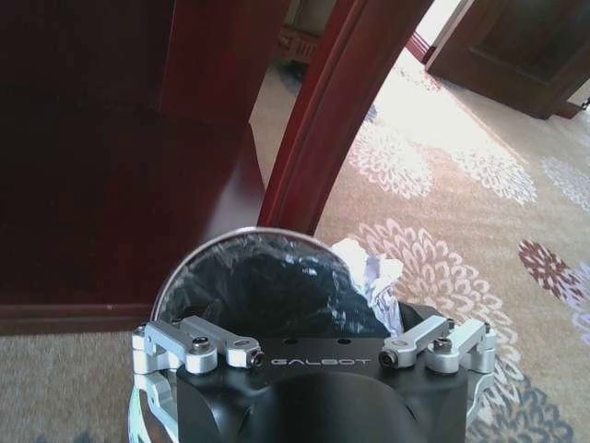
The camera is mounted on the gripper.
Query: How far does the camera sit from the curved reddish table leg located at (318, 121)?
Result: Approximately 0.365 m.
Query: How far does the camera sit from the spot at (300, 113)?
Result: Approximately 0.366 m.
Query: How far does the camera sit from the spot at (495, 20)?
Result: Approximately 1.616 m.
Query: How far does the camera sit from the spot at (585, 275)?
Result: Approximately 1.062 m.
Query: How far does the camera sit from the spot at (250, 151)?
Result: Approximately 0.721 m.
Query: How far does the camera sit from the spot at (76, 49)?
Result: Approximately 0.570 m.
